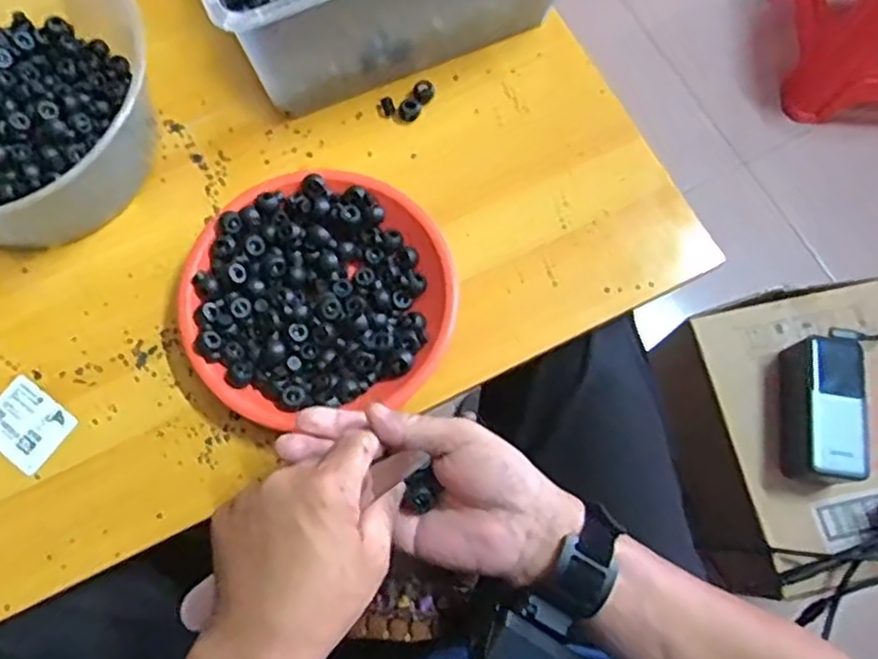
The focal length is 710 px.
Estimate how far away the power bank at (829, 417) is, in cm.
68.1
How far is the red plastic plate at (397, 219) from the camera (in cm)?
52.7
